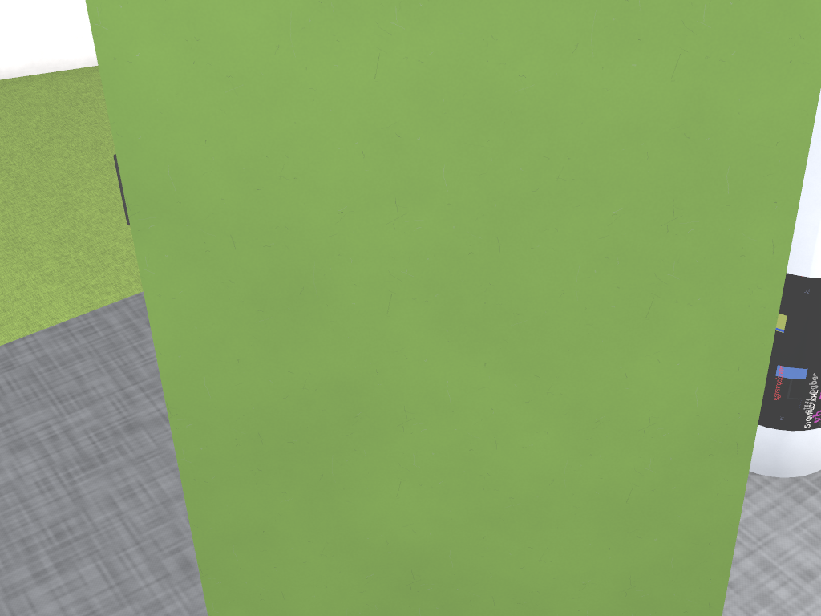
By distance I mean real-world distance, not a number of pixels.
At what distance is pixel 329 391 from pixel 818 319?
1.232ft

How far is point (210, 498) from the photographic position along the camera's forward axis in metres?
0.46

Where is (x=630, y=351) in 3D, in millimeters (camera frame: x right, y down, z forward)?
(75, 15, 409)

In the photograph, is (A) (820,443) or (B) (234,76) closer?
(B) (234,76)

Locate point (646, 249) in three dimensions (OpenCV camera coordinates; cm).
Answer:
(7.5, -1.9, 38.4)

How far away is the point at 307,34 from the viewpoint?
1.140 feet

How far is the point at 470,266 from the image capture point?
0.39 m

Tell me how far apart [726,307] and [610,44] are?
102 millimetres

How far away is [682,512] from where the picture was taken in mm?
452

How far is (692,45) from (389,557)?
237mm

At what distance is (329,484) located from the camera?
455mm

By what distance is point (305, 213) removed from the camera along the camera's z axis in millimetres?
384

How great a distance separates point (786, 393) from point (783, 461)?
56 mm

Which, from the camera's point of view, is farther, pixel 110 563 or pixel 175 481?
pixel 175 481

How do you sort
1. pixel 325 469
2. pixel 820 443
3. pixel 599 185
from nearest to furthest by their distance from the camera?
pixel 599 185 → pixel 325 469 → pixel 820 443

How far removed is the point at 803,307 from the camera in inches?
27.17

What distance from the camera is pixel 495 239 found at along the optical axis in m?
0.39

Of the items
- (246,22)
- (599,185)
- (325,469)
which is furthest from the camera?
(325,469)

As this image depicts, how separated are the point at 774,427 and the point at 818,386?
0.04 metres

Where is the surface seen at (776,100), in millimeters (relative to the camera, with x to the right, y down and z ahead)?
(107, -60, 351)

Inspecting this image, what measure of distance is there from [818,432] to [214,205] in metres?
0.49

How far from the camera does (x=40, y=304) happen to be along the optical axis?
7.756 ft
